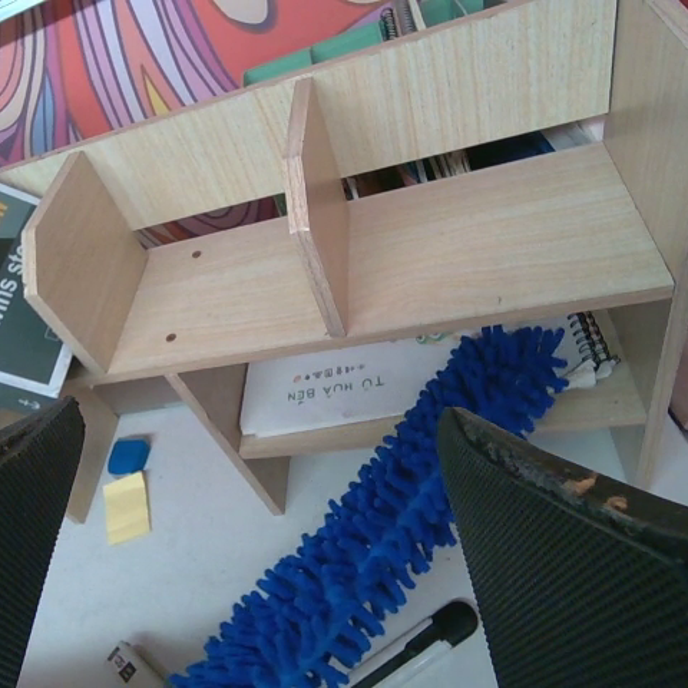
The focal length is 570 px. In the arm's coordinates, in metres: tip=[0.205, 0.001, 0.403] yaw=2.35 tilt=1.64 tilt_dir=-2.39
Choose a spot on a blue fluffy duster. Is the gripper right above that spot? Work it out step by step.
Blue fluffy duster: pixel (326, 601)
Going straight down, the gripper lands at: (384, 616)
Gap right in the image ≈ -0.048 m
Gap up in the image ≈ 0.040 m
Image right, in the arm's axes = (cos(yaw), sin(yaw)) = (cos(2.35), sin(2.35)) = (-0.703, 0.711)
Image up, in the arm's axes = (-sin(yaw), cos(yaw)) = (-0.711, -0.703)
Move = gap right * image right + gap up * image up = -0.048 * (-0.703, 0.711) + 0.040 * (-0.711, -0.703) = (0.005, -0.062) m
Goal = tip + move = (0.205, 0.001) + (0.005, -0.062) = (0.210, -0.061) m
Length of the move = sqrt(0.005^2 + (-0.062)^2) = 0.062 m
Lined up (within 0.02 m)? 0.062 >= 0.02, so no
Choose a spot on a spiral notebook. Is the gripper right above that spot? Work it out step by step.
Spiral notebook: pixel (373, 380)
Going straight down, the gripper lands at: (384, 616)
Gap right in the image ≈ 0.001 m
Gap up in the image ≈ 0.220 m
Image right, in the arm's axes = (cos(yaw), sin(yaw)) = (cos(2.35), sin(2.35)) = (-0.703, 0.711)
Image up, in the arm's axes = (-sin(yaw), cos(yaw)) = (-0.711, -0.703)
Move = gap right * image right + gap up * image up = 0.001 * (-0.703, 0.711) + 0.220 * (-0.711, -0.703) = (-0.157, -0.154) m
Goal = tip + move = (0.205, 0.001) + (-0.157, -0.154) = (0.048, -0.153) m
Length of the move = sqrt((-0.157)^2 + (-0.154)^2) = 0.220 m
Lined up (within 0.02 m)? 0.220 >= 0.02, so no
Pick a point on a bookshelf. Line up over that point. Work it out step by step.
Bookshelf: pixel (599, 225)
Going straight down, the gripper lands at: (384, 616)
Gap right in the image ≈ 0.166 m
Gap up in the image ≈ 0.206 m
Image right, in the arm's axes = (cos(yaw), sin(yaw)) = (cos(2.35), sin(2.35)) = (-0.703, 0.711)
Image up, in the arm's axes = (-sin(yaw), cos(yaw)) = (-0.711, -0.703)
Move = gap right * image right + gap up * image up = 0.166 * (-0.703, 0.711) + 0.206 * (-0.711, -0.703) = (-0.263, -0.027) m
Goal = tip + move = (0.205, 0.001) + (-0.263, -0.027) = (-0.058, -0.026) m
Length of the move = sqrt((-0.263)^2 + (-0.027)^2) = 0.264 m
Lined up already (within 0.02 m)? 0.264 >= 0.02, so no
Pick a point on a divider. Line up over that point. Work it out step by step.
Divider: pixel (316, 199)
Going straight down, the gripper lands at: (384, 616)
Gap right in the image ≈ 0.008 m, ignoring height (the point only appears left of the landing spot because of the viewpoint)
Gap up in the image ≈ 0.200 m
Image right, in the arm's axes = (cos(yaw), sin(yaw)) = (cos(2.35), sin(2.35)) = (-0.703, 0.711)
Image up, in the arm's axes = (-sin(yaw), cos(yaw)) = (-0.711, -0.703)
Move = gap right * image right + gap up * image up = 0.008 * (-0.703, 0.711) + 0.200 * (-0.711, -0.703) = (-0.148, -0.135) m
Goal = tip + move = (0.205, 0.001) + (-0.148, -0.135) = (0.057, -0.134) m
Length of the move = sqrt((-0.148)^2 + (-0.135)^2) = 0.200 m
Lined up already (within 0.02 m)? 0.200 >= 0.02, so no
